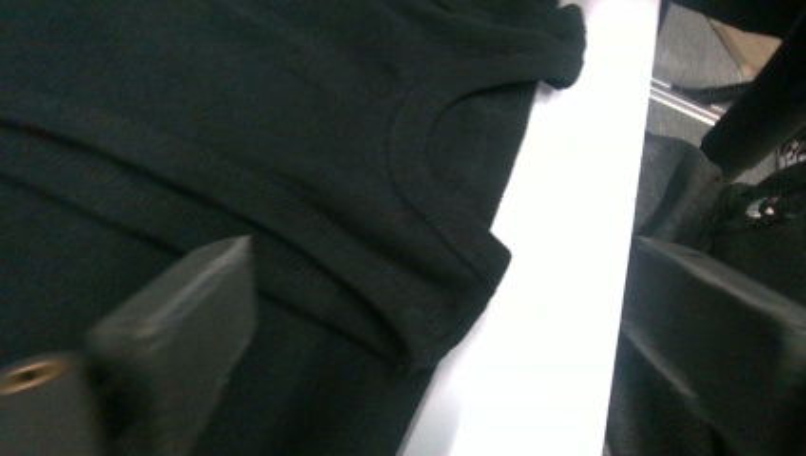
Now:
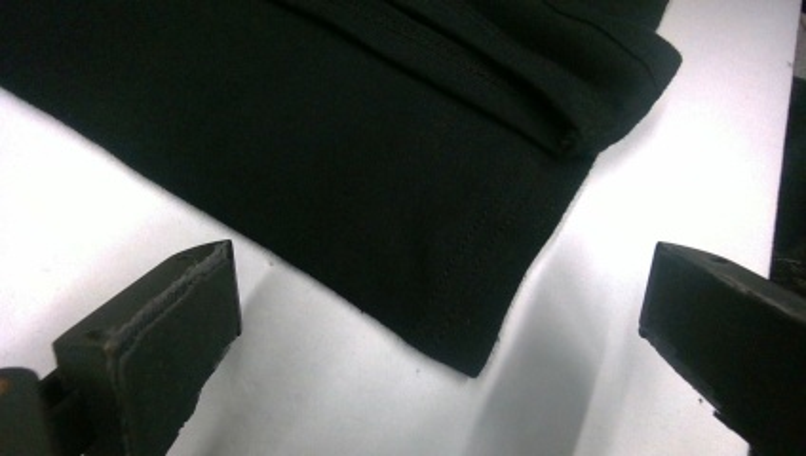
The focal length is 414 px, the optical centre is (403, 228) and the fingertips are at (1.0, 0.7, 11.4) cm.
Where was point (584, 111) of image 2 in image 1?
[415, 325]
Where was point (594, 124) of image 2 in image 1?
[425, 344]
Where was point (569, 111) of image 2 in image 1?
[402, 326]
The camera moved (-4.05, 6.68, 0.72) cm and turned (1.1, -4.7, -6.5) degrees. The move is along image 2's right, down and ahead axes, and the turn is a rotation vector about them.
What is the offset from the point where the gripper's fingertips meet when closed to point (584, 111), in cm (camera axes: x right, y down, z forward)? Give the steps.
Match in image 1: (415, 325)
Lens distortion: small
Without the rotation = (415, 325) rotated by (-1.1, 4.7, 6.5) degrees = (438, 337)
Parallax in y = 337 - 111 = 226 px
Pixels from centre = 337 - 228 = 109 px
Depth = (focal length * move down - pixels from centre * move ahead) / parallax = (414 * 6.68 - 109 * 0.72) / 226 = (2765.52 - 78.48) / 226 = 2687.04 / 226 = 11.9 cm
Right of the camera = (x - centre x) * depth / focal length = (584 - 403) * 11.9 / 414 = 5.2 cm
Down from the camera = (y - centre y) * depth / focal length = (111 - 228) * 11.9 / 414 = -3.4 cm
Offset = (right, down, depth) - fingertips = (5.2, -3.4, 11.9) - (1.0, 0.7, 11.4) = (4.2, -4.1, 0.5) cm
Between the fingers? no
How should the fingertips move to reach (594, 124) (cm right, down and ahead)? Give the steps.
Match in image 1: (425, 344)
Lens distortion: small
Without the rotation = (425, 344) rotated by (-1.1, 4.7, 6.5) degrees = (445, 357)
Parallax in y = 357 - 124 = 233 px
Pixels from centre = 357 - 228 = 129 px
Depth = (focal length * move down - pixels from centre * move ahead) / parallax = (414 * 6.68 - 129 * 0.72) / 233 = (2765.52 - 92.88) / 233 = 2672.64 / 233 = 11.5 cm
Right of the camera = (x - centre x) * depth / focal length = (594 - 403) * 11.5 / 414 = 5.3 cm
Down from the camera = (y - centre y) * depth / focal length = (124 - 228) * 11.5 / 414 = -2.9 cm
Offset = (right, down, depth) - fingertips = (5.3, -2.9, 11.5) - (1.0, 0.7, 11.4) = (4.3, -3.6, 0.1) cm
Between the fingers? no
